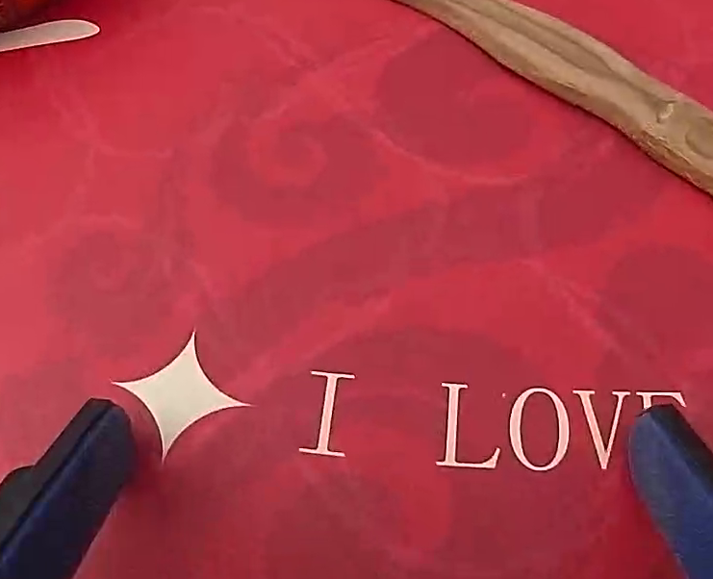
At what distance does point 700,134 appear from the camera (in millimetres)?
146

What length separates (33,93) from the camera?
0.572ft

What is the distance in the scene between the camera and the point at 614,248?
137mm

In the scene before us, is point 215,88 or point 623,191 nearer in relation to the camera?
point 623,191

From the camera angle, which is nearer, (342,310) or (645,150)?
(342,310)

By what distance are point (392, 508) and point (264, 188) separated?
85 millimetres

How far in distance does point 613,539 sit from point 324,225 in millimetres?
97

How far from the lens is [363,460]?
0.114 meters

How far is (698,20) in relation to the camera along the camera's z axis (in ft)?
0.625

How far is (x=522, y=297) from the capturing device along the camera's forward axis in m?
0.131

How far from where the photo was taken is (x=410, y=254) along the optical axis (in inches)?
5.43

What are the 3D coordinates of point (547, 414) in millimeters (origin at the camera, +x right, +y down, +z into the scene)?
(39, 26, 117)

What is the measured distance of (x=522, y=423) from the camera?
117 mm

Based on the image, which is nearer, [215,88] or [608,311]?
[608,311]

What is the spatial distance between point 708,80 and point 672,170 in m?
0.055

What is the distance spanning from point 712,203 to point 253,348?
128 mm

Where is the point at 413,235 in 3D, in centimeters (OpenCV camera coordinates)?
(1.4, -1.3, 14.1)
